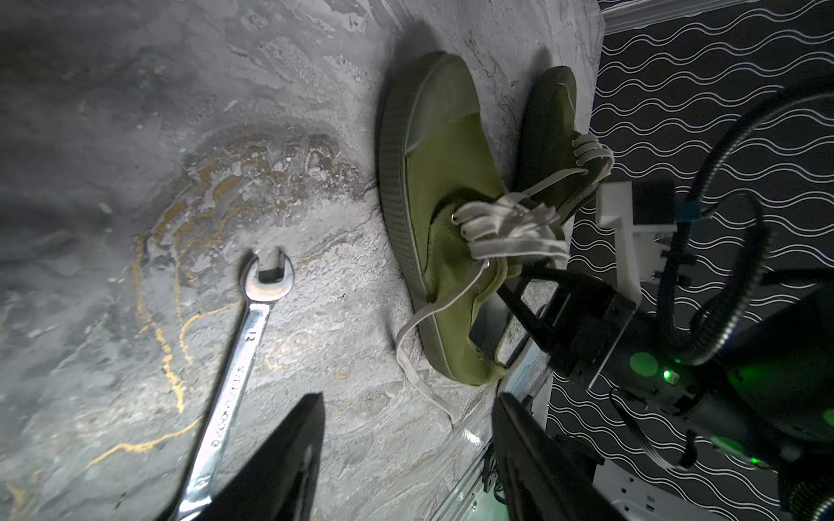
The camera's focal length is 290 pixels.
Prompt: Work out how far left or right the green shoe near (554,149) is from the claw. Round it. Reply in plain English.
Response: Relative to the jaws, the side-to-side position of the green shoe near (554,149) is 17 cm right.

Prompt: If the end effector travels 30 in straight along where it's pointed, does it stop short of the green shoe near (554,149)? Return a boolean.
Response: False

